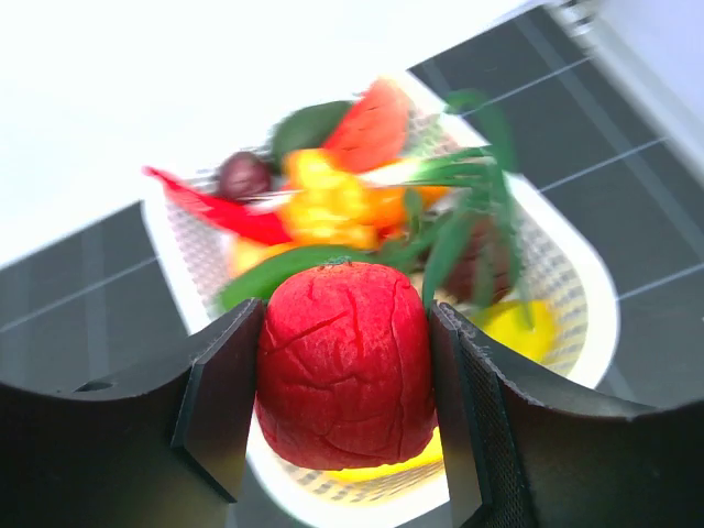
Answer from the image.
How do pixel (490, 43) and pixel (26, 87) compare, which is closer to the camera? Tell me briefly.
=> Of pixel (490, 43) and pixel (26, 87), the shallower in depth is pixel (26, 87).
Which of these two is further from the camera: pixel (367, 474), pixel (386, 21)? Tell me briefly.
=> In this photo, of pixel (367, 474) and pixel (386, 21), the more distant one is pixel (386, 21).
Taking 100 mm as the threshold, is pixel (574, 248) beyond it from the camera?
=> yes
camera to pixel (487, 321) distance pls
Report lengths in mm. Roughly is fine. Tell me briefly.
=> Pixel (487, 321) is at a depth of 296 mm.
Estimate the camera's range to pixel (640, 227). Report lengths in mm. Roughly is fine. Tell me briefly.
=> The camera is separated from pixel (640, 227) by 338 mm.
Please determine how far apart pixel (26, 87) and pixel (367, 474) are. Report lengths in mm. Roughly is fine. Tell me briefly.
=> Pixel (26, 87) and pixel (367, 474) sit about 418 mm from each other.
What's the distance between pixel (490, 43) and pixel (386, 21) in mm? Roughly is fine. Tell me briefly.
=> The 3D distance between pixel (490, 43) and pixel (386, 21) comes to 114 mm.
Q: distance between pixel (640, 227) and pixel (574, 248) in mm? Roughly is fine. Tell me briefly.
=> A straight line from pixel (640, 227) to pixel (574, 248) would be 124 mm long.
